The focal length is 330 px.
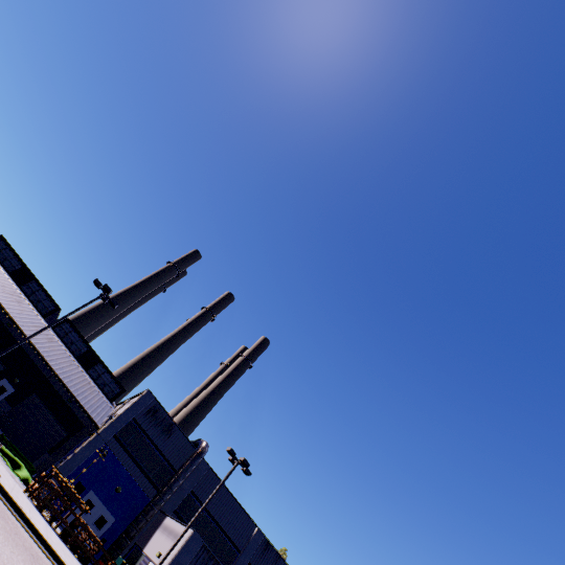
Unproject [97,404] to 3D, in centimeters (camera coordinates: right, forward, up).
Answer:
(-1767, 3104, -1155)

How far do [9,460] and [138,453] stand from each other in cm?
925

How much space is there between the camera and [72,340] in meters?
36.7

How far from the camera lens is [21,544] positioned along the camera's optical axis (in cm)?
1153

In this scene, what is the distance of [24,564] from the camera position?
10.3 meters

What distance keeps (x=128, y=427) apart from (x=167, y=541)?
9.32 m

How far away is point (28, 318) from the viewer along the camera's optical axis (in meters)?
30.1

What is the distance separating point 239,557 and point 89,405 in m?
18.4

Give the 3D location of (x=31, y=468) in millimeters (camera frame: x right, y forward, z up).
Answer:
(-19019, 24504, -14004)

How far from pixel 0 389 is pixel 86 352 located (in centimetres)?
853

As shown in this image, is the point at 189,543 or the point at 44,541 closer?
the point at 44,541

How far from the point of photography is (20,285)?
35.6 metres

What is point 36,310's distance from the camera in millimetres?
34901

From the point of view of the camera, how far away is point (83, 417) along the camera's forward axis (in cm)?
3228

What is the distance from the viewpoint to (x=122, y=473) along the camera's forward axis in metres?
26.7

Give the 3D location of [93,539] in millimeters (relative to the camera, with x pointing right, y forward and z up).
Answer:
(-10739, 18647, -14468)

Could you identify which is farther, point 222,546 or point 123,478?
point 222,546

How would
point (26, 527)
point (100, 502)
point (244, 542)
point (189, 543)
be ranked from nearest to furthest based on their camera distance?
point (26, 527)
point (189, 543)
point (100, 502)
point (244, 542)

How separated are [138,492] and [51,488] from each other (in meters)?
9.17

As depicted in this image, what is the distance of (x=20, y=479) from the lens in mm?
20765

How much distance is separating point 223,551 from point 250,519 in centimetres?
327

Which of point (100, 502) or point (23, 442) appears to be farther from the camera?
point (23, 442)

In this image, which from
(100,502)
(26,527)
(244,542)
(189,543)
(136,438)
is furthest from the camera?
(244,542)
